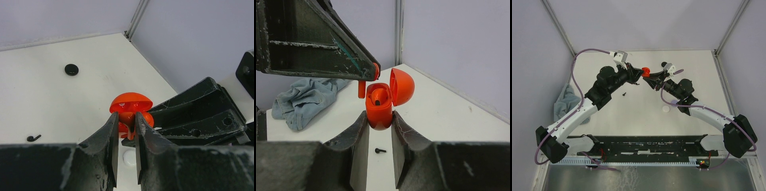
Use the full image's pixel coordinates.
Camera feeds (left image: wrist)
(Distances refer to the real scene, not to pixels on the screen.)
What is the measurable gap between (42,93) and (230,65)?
704 mm

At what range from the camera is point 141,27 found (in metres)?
0.84

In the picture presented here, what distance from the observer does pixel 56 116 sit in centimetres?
46.0

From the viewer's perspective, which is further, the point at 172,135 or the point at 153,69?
the point at 153,69

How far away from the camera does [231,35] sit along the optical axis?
580mm

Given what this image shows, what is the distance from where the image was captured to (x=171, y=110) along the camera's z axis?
0.19 metres

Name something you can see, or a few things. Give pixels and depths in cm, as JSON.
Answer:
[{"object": "case lid", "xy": [131, 102], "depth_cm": 15.8}, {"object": "black round case", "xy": [71, 69], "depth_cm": 56.1}]

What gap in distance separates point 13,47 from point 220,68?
792 mm

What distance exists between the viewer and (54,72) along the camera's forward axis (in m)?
0.54

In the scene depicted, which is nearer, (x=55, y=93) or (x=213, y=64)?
(x=55, y=93)

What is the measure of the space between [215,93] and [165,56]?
0.66 m

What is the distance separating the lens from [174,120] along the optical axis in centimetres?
21.6

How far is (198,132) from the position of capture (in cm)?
16.7

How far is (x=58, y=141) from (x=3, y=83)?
242 millimetres

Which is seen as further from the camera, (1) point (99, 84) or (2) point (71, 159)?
(1) point (99, 84)

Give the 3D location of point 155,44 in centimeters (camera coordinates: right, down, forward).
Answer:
(13.6, -26.8, 82.3)

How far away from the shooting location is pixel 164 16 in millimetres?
730

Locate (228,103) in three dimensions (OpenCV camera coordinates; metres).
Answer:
(0.110, 0.009, 0.170)
